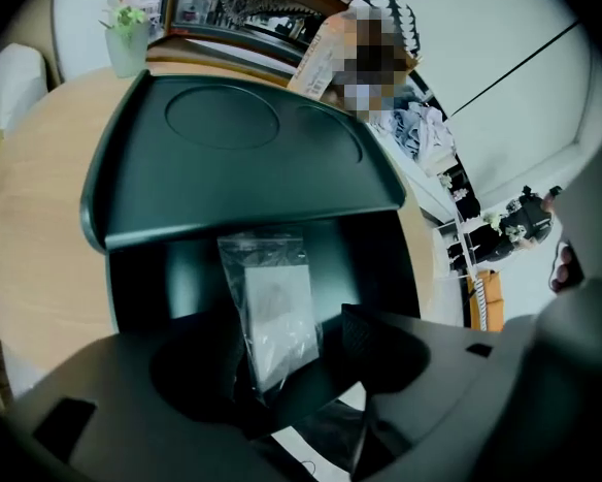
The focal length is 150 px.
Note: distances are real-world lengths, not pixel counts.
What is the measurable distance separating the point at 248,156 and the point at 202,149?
0.032m

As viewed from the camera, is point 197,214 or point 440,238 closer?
point 197,214

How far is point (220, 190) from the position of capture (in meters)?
0.082

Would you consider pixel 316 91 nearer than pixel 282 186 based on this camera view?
No

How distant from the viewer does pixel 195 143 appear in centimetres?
8.5

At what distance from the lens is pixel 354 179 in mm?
126

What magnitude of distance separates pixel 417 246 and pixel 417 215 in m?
0.117

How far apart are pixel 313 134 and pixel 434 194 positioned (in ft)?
5.699

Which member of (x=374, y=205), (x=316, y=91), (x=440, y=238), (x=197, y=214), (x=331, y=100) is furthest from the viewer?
(x=440, y=238)

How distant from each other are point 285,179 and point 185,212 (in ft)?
0.209

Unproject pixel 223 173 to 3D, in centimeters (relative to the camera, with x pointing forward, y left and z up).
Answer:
(8.2, 4.6, 4.0)

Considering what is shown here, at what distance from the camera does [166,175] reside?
0.062 m

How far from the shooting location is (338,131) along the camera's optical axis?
134mm

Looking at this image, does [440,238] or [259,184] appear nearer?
[259,184]

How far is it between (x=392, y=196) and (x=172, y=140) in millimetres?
198

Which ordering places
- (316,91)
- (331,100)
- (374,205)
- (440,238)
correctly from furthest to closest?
(440,238) > (331,100) > (316,91) > (374,205)

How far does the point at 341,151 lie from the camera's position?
12.8 centimetres

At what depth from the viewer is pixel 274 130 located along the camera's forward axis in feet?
0.343

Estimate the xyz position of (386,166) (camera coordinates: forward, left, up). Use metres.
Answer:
(0.153, -0.096, 0.083)

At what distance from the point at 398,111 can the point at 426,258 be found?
3.422ft

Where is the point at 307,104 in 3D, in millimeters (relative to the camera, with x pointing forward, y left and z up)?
(126, -8, 138)

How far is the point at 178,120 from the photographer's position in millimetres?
71

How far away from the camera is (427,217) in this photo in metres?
1.714
